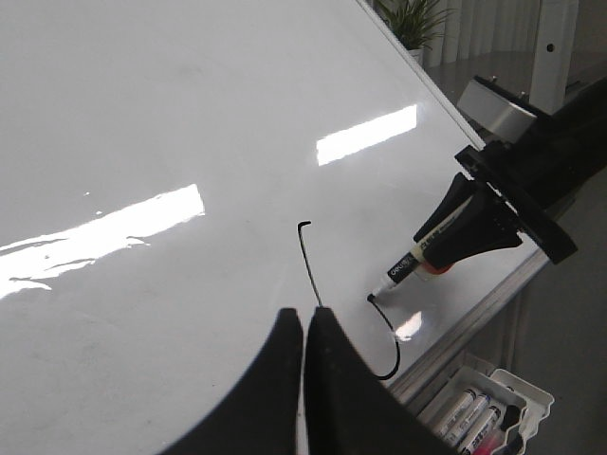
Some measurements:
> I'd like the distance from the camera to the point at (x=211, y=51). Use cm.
47.2 centimeters or so.
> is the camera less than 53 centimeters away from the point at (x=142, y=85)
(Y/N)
Y
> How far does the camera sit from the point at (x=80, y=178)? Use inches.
I'd say 13.4 inches.
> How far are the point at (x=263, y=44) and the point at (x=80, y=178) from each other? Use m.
The distance is about 0.266 meters.
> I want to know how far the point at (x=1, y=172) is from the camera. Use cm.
31.7 centimeters, roughly.
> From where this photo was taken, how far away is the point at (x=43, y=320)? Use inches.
It's roughly 11.0 inches from the lens.
